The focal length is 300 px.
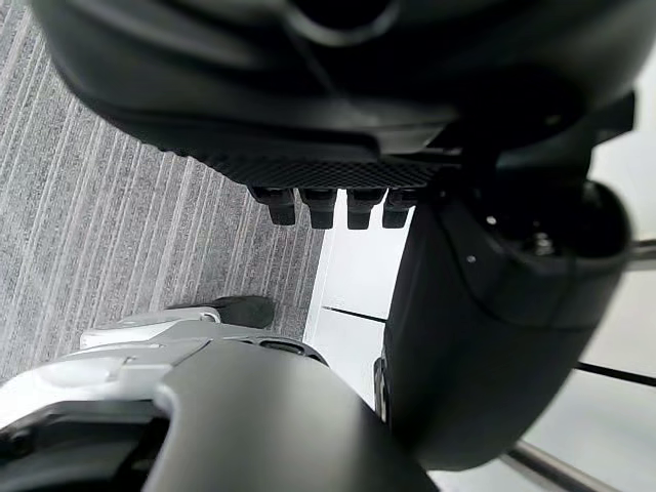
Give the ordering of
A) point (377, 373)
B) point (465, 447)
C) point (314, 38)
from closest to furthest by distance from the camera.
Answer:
point (314, 38), point (465, 447), point (377, 373)

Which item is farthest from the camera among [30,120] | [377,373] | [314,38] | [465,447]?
[30,120]

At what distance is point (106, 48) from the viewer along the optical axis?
3.9 cm

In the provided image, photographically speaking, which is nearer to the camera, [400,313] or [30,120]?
[400,313]

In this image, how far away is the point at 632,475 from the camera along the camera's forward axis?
0.317ft

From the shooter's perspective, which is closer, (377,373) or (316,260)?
(377,373)

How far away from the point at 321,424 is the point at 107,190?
64.5 centimetres

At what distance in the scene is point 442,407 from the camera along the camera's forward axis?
0.061 m

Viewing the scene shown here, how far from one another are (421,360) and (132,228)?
24.62 inches

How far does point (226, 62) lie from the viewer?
41mm

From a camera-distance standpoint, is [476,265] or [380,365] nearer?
[476,265]

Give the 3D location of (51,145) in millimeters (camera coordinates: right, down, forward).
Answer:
(-491, -198, 518)

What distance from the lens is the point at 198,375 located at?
0.069 meters

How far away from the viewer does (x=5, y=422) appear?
0.060 metres

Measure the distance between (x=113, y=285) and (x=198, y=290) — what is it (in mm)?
136

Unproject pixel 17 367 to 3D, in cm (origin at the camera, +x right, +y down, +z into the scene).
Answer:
(-52.9, 17.3, 49.5)

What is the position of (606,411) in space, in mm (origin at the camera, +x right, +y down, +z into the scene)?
(95, 54, 110)

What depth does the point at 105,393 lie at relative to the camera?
0.067m

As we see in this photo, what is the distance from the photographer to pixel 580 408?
4.65 inches

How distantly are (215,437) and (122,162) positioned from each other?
64.8 centimetres

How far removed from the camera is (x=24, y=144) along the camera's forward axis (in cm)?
50.5

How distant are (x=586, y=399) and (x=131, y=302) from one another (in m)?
0.629

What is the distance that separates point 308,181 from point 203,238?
0.559 metres
